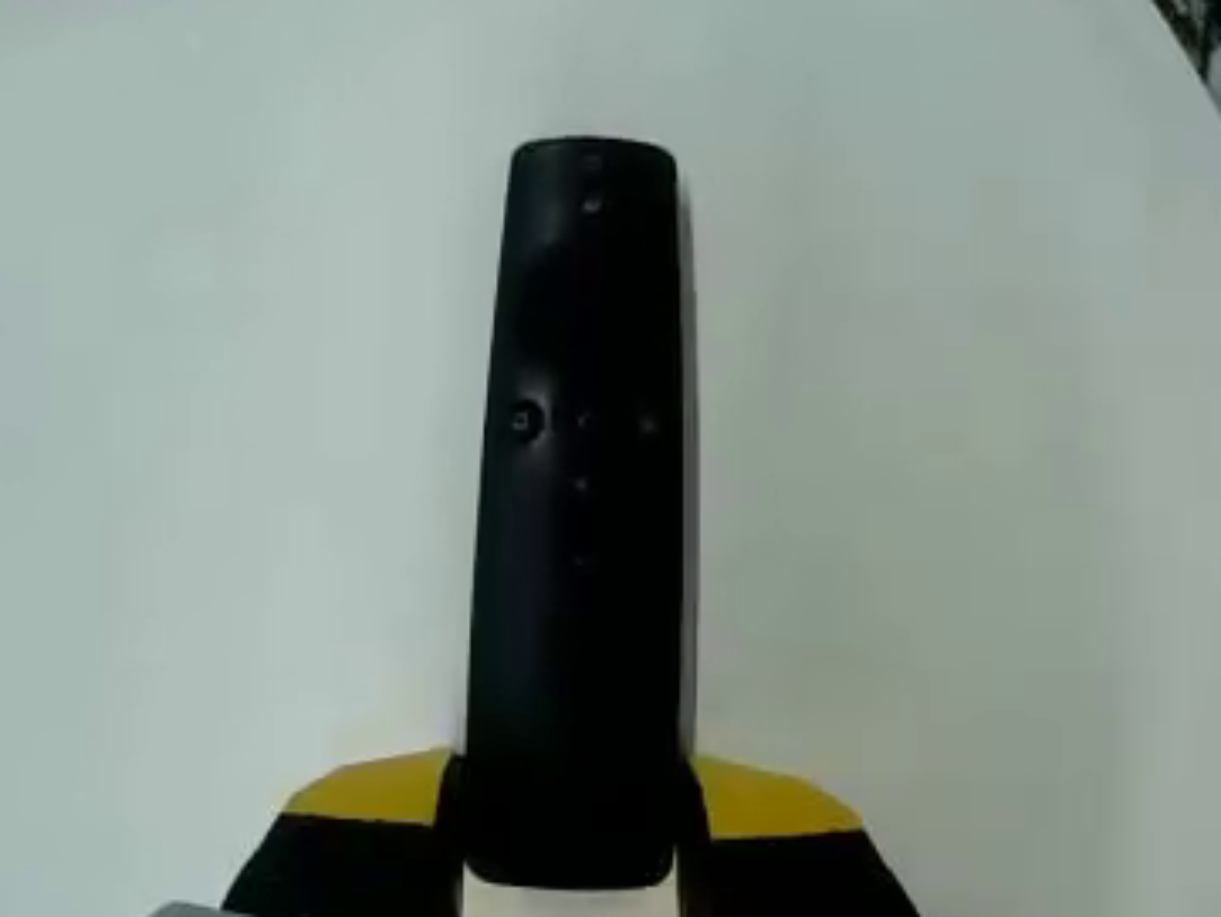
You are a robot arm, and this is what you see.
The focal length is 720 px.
[INFO] the black remote control located at (573,725) aperture needed: 35 mm
